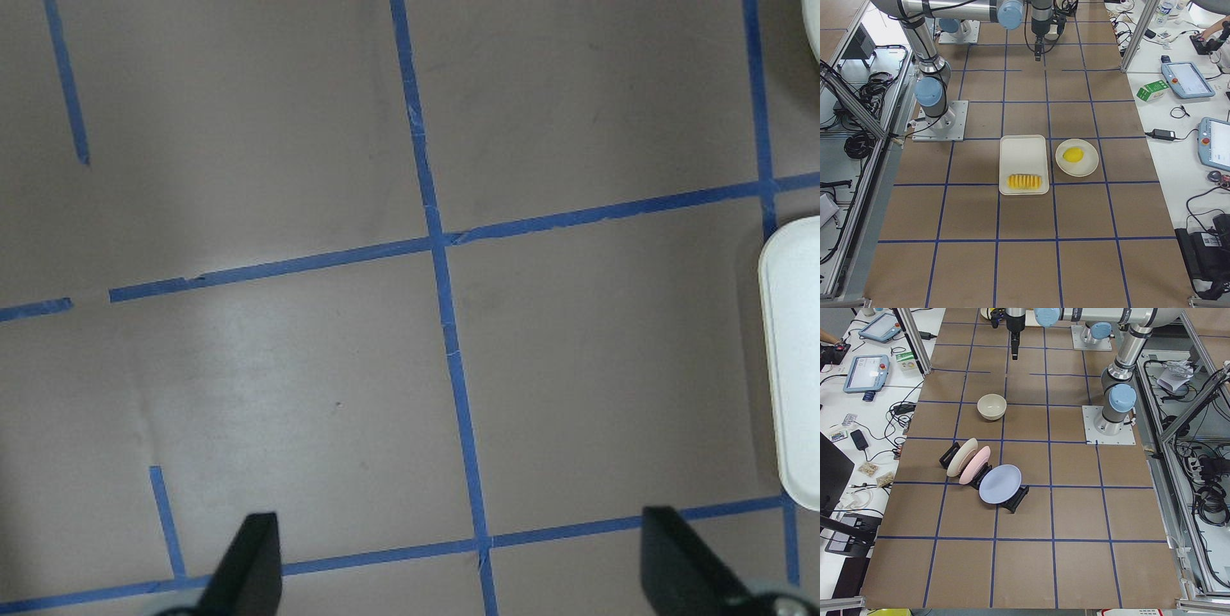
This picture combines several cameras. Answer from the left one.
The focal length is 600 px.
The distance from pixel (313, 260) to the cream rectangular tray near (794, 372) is 36.6 cm.
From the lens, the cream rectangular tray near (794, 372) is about 43.8 cm away.
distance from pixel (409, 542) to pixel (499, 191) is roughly 28.5 cm
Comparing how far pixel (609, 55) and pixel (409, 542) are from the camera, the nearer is pixel (609, 55).
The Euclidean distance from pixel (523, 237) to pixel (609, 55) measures 13.7 cm.
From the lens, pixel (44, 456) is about 47.6 cm away.
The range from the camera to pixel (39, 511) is 48.3 cm.
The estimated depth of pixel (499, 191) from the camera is 43.0 cm.
